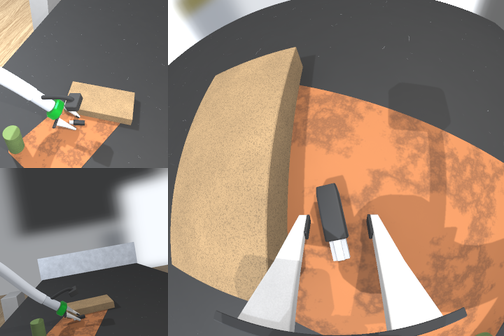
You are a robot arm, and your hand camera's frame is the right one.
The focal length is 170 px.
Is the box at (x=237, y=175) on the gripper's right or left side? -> Left.
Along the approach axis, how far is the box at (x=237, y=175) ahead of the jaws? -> Roughly 0.009 m.
